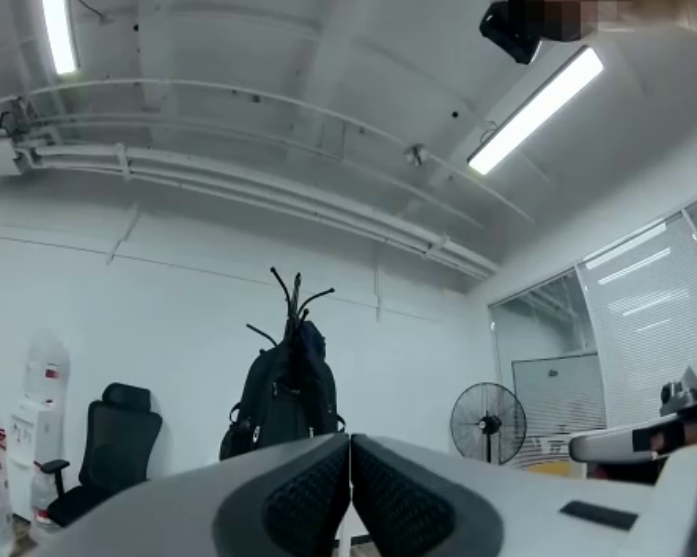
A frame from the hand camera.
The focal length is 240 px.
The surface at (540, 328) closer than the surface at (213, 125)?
No.
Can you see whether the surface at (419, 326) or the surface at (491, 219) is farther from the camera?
The surface at (491, 219).
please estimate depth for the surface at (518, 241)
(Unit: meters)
2.37 meters.
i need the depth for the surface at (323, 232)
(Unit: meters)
2.46 meters.
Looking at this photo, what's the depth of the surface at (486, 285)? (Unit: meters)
2.63 meters.
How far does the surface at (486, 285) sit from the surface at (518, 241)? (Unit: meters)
0.62 meters.
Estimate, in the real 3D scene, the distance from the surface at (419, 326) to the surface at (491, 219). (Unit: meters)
1.72 meters.
